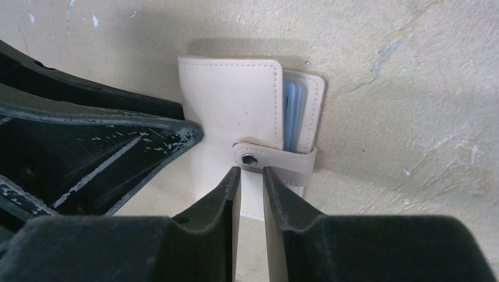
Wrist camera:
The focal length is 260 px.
- Need the left-right offset of the card holder at <231, 87> wrt the fingertips. Reply in plain English.
- Something like 1.1 centimeters left.
- Along the approach direction, how far must the gripper still advance to reach the card holder at <231, 87>? Reply in plain English.
- Approx. 3.0 centimeters.
- The pale blue credit card: how far in front of the fingers, along the direction the hand points? Reply in plain English.
- Approximately 2.3 centimeters.
- how far r the fingers from the small metal snap at <250, 161>
Reply in plain English.
- The fingertips are 0.8 centimeters from the small metal snap at <250, 161>.
